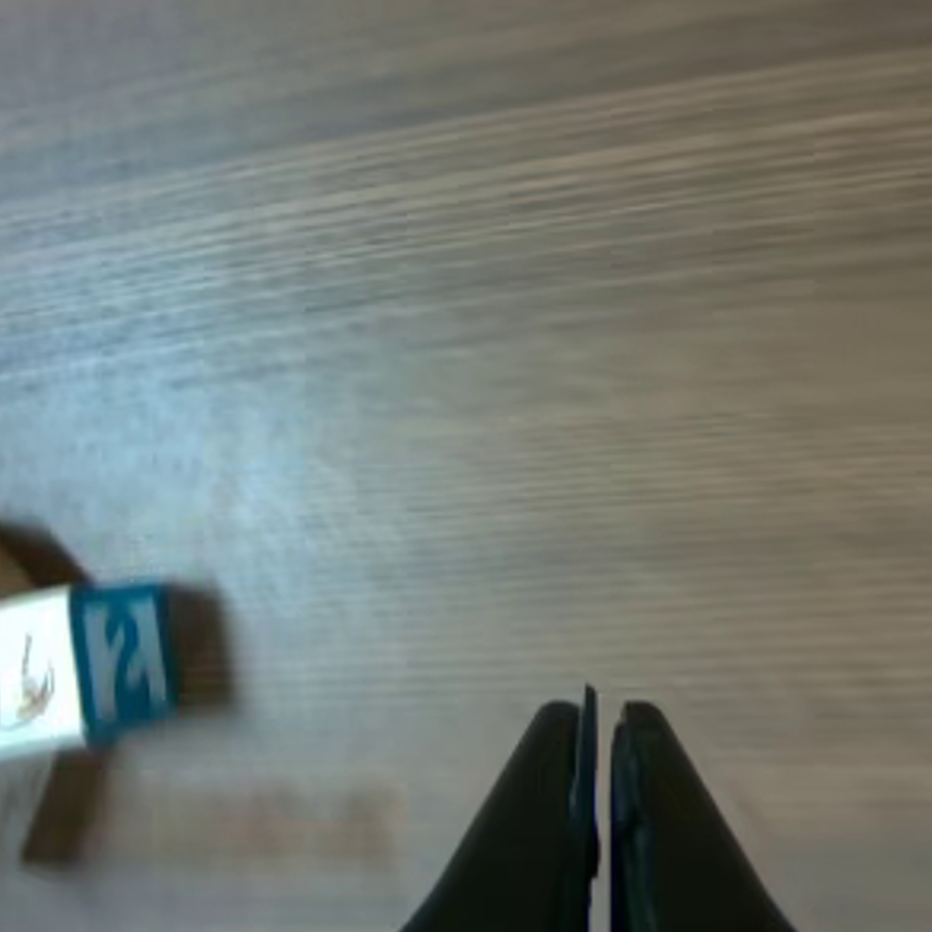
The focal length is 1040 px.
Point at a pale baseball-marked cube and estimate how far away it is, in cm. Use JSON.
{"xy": [62, 675], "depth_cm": 20.0}
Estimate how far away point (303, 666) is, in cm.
22.1
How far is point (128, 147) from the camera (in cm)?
24.8
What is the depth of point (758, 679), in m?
0.201
